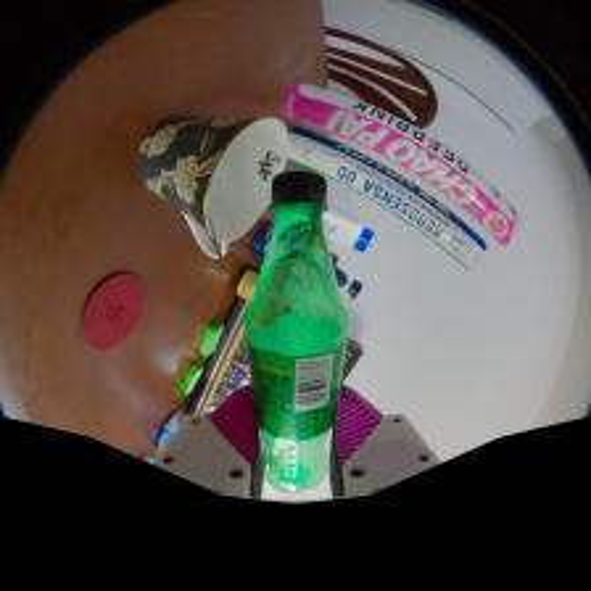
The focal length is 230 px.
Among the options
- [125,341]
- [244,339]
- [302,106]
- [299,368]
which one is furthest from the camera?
[244,339]

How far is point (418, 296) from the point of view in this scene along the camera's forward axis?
1.973 feet

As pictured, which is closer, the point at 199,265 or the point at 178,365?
the point at 199,265

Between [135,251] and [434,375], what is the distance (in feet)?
2.655

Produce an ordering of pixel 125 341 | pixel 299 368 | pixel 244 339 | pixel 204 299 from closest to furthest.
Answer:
1. pixel 299 368
2. pixel 125 341
3. pixel 204 299
4. pixel 244 339

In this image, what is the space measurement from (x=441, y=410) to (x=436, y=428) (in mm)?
95

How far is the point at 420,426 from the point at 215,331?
770 millimetres

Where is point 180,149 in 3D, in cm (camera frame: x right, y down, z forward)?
(-6.8, -8.6, 10.3)

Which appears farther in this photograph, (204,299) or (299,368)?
(204,299)

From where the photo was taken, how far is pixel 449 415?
63.2 centimetres

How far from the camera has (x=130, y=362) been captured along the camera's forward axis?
23.9cm

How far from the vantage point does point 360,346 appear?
58.5 cm

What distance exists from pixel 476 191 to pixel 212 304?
1.624 ft

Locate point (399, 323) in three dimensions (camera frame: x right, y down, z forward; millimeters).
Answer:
(299, 82, 616)

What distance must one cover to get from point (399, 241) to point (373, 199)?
30.3cm

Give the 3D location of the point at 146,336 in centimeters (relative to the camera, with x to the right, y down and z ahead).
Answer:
(-20.0, 5.6, 25.7)

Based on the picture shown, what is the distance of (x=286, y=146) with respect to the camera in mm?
154

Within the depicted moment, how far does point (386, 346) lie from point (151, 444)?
2.366 ft

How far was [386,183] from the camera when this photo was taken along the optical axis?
1.007 feet

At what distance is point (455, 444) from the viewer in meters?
0.643

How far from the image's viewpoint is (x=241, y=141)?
0.467 feet

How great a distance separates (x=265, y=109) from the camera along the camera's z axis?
218 mm

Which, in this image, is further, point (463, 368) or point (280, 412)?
point (463, 368)
